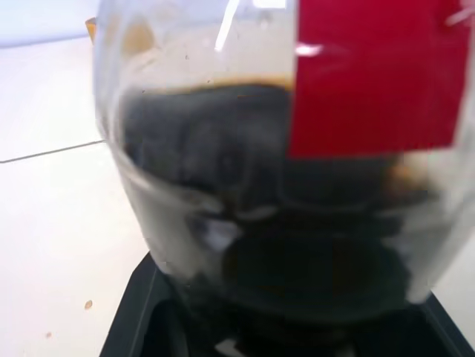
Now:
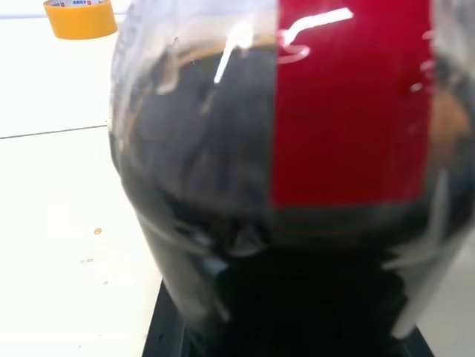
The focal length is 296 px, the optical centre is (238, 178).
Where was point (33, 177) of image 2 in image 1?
[117, 181]
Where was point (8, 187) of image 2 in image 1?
[97, 192]
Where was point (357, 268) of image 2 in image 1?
on the gripper
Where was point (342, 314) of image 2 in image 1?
on the gripper
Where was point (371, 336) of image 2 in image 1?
on the gripper
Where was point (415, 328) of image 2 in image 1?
on the gripper
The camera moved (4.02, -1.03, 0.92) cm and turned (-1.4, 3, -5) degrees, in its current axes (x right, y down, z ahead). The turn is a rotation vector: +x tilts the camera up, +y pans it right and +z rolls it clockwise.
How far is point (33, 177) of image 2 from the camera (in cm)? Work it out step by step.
Same point in image 1: (117, 181)
Lens distortion: small
Without the rotation = (117, 181) rotated by (1.4, -3, 5) degrees = (99, 162)
Shift in x = 99 - 33 = 66 px
Pixels from centre = 99 - 238 = -139 px
Depth = (focal length * move right - pixels from centre * move ahead) / shift = (296 * 4.02 - (-139) * 0.92) / 66 = (1189.92 - (-127.88)) / 66 = 1317.8 / 66 = 20.0 cm
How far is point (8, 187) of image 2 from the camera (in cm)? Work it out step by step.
Same point in image 1: (97, 192)
Lens distortion: small
Without the rotation = (97, 192) rotated by (1.4, -3, 5) degrees = (77, 172)
Shift in x = 77 - 8 = 69 px
Pixels from centre = 77 - 238 = -161 px
Depth = (focal length * move right - pixels from centre * move ahead) / shift = (296 * 4.02 - (-161) * 0.92) / 69 = (1189.92 - (-148.12)) / 69 = 1338.04 / 69 = 19.4 cm
